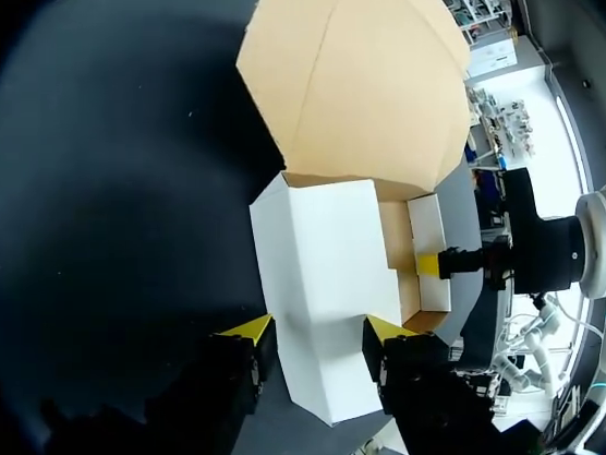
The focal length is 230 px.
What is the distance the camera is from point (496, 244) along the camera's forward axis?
150 mm

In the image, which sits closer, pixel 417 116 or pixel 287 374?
pixel 287 374

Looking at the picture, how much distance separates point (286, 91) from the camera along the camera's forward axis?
8.6 centimetres

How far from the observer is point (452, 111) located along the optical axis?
172 millimetres

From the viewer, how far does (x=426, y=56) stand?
121mm

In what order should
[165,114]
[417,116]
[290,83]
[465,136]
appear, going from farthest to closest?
[465,136]
[417,116]
[165,114]
[290,83]

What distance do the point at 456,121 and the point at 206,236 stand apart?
249 millimetres

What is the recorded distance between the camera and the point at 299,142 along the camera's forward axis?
10.5 cm

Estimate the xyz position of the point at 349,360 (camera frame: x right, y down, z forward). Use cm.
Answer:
(2.4, 7.2, 10.8)

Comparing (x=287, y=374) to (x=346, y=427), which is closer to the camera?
(x=287, y=374)

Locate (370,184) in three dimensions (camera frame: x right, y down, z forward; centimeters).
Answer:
(3.8, -2.5, 12.6)

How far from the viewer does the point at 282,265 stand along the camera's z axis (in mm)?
115

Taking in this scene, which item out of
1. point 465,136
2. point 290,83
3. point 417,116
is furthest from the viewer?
point 465,136

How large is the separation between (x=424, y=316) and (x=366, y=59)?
0.821 ft

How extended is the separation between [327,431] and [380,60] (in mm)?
280

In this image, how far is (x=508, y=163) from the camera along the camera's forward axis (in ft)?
9.527

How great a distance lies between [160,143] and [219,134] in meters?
0.038

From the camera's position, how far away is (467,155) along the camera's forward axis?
3.045 m

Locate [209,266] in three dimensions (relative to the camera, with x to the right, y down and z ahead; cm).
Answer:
(-5.1, 2.1, 11.7)

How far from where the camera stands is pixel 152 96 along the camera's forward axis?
10.2cm

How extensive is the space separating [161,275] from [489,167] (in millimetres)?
4485

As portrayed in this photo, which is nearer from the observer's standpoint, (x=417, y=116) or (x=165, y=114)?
(x=165, y=114)

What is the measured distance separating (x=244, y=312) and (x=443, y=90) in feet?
0.765
